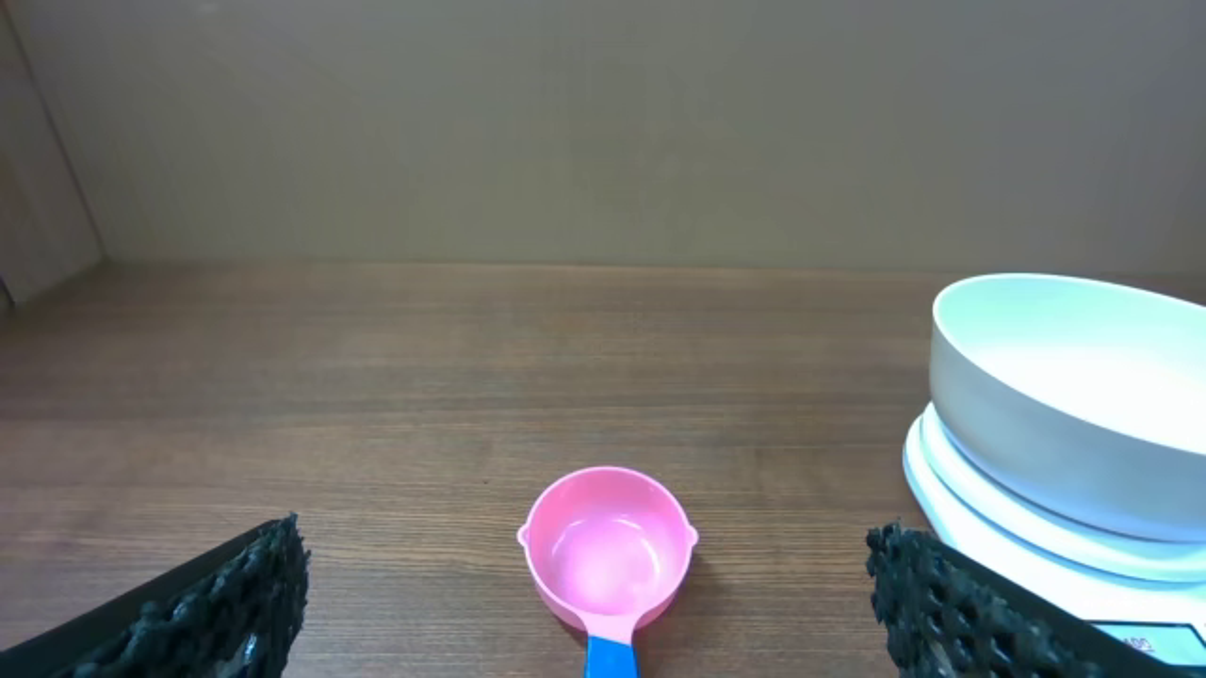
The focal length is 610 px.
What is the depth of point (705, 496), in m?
0.34
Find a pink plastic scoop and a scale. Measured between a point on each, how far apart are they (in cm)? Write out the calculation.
Pink plastic scoop: at (609, 537), depth ~ 30.1 cm
Scale: at (1124, 581), depth ~ 26.4 cm
Offset in the image plane ~ 22.5 cm
Depth offset = 30.1 - 26.4 = 3.7 cm
Straight-line distance = sqrt(offset in the image plane**2 + depth offset**2) = sqrt(22.5**2 + 3.7**2) = 22.8 cm
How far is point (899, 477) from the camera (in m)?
0.36
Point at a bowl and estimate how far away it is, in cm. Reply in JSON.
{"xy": [1065, 355], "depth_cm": 35.5}
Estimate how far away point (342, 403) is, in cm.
41.4
